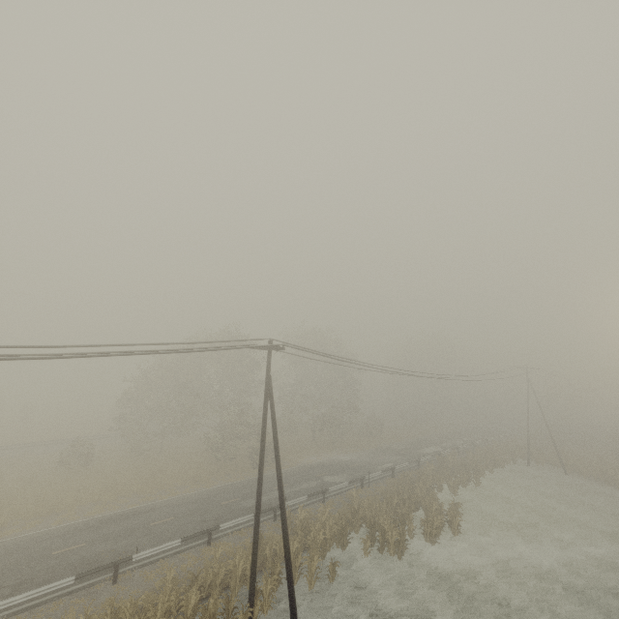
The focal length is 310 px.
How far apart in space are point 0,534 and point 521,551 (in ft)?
110

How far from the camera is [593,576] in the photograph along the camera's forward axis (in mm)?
18297

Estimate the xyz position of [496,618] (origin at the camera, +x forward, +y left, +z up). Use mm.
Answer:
(14914, -9018, -14891)

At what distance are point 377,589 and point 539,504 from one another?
2139cm

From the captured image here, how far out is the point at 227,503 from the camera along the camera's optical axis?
24047 mm

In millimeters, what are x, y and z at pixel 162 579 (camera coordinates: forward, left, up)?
(15664, 7416, -13682)

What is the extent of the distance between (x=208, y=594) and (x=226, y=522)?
188 inches

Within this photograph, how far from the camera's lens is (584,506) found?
92.3ft

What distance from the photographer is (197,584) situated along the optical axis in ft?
47.7

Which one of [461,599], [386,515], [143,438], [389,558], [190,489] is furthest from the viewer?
[143,438]

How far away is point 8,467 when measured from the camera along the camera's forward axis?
30.1 m

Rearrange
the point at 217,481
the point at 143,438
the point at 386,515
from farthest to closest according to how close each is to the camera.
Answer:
the point at 143,438, the point at 217,481, the point at 386,515

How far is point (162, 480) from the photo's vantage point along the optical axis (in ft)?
93.9

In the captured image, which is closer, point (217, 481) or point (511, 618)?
point (511, 618)

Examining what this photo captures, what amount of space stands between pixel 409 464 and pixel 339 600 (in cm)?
2304

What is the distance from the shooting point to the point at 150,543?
18.6 m

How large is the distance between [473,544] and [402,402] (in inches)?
1358

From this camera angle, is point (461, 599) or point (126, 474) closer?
point (461, 599)

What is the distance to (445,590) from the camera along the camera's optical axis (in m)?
16.6

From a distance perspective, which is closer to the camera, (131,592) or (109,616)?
(109,616)
